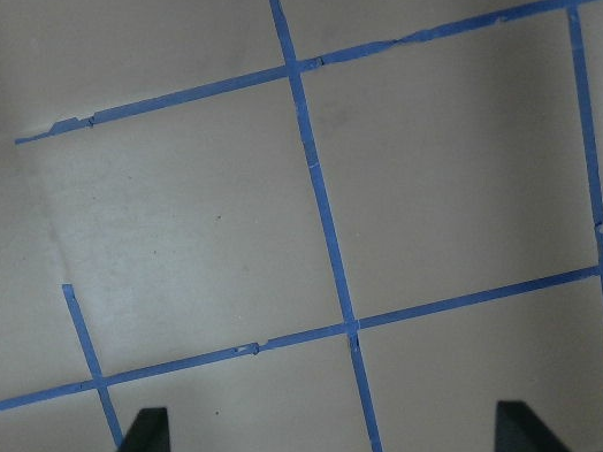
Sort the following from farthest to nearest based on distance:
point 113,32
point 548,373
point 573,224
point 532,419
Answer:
point 548,373
point 573,224
point 113,32
point 532,419

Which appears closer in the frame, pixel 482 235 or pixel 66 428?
pixel 482 235

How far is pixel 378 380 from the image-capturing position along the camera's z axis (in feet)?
1.696

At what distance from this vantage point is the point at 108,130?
18.08 inches

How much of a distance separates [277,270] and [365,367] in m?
0.128

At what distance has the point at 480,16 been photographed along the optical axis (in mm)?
445

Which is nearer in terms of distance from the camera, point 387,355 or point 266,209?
point 266,209

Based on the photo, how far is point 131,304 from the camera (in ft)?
1.622

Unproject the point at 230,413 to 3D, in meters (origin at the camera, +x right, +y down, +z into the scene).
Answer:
(-0.069, 0.183, 0.521)

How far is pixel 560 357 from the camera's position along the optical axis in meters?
0.515

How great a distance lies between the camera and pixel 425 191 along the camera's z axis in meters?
0.477

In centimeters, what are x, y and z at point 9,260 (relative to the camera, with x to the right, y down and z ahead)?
(-26.7, 3.2, 48.2)

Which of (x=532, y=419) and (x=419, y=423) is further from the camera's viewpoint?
(x=419, y=423)

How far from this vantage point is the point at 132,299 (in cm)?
49.3

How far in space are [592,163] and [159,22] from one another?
0.395m

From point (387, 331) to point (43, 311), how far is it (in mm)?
323

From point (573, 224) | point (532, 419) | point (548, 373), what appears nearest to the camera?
point (532, 419)

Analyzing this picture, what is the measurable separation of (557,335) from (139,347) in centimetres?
39.7

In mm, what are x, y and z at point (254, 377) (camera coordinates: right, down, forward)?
(-45, 146, 513)

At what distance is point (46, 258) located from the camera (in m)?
0.483

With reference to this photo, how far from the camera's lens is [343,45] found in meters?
0.448

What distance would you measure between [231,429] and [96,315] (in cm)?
17.2

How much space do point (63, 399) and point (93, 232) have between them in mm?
172
